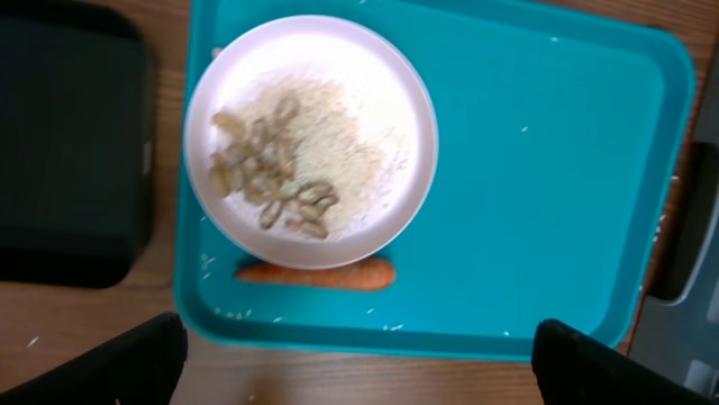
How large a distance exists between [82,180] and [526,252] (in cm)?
37.1

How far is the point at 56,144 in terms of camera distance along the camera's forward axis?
0.27 meters

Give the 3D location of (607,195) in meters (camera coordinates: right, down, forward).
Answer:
(0.227, -0.008, 0.333)

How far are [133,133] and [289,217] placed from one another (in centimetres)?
13.1

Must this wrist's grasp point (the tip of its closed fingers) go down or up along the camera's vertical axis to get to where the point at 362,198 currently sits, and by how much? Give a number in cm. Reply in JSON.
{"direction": "up", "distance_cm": 3.8}

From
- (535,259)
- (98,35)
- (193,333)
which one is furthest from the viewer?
(535,259)

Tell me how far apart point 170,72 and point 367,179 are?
0.552 ft

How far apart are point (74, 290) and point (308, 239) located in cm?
19.1

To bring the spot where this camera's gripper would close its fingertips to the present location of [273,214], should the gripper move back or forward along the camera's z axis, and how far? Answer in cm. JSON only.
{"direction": "forward", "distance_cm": 19.2}

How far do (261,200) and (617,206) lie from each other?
1.051 feet

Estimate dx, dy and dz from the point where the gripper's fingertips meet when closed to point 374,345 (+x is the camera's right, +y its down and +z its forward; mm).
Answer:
(13, 90, 223)

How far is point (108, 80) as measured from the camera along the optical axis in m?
0.26

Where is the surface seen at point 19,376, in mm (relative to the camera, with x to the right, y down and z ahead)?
(-278, 141, 295)

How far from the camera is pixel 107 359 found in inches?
2.66

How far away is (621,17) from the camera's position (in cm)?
30.7

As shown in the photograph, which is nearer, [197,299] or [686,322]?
[197,299]

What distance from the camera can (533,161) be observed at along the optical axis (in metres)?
0.32

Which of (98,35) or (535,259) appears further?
(535,259)

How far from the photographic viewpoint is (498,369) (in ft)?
1.17

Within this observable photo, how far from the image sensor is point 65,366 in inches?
2.52

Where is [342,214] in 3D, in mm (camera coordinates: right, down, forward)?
(-15, 9, 297)

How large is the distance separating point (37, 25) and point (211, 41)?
0.379 feet

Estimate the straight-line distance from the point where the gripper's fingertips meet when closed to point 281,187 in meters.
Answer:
0.19

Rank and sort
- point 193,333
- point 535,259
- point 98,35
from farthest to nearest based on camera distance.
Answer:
point 535,259
point 193,333
point 98,35

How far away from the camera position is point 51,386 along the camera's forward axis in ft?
0.19

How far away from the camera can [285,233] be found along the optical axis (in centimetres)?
29.4

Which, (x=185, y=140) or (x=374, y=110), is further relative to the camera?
(x=374, y=110)
